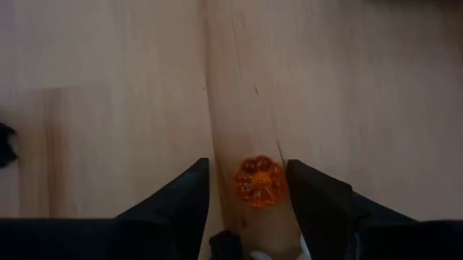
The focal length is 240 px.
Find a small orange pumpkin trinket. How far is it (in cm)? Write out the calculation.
Position in the image: (260, 181)
Endpoints: (253, 157), (266, 206)
Apparent size = √((266 - 253)² + (206 - 157)²) = 51 px
Actual size ≈ 2.2 cm
Distance = focal length × actual size / apparent size = 240 × 2.2 / 51 = 10.4 cm
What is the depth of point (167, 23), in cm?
10.5
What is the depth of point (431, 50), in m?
0.107
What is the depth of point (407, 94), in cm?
10.6
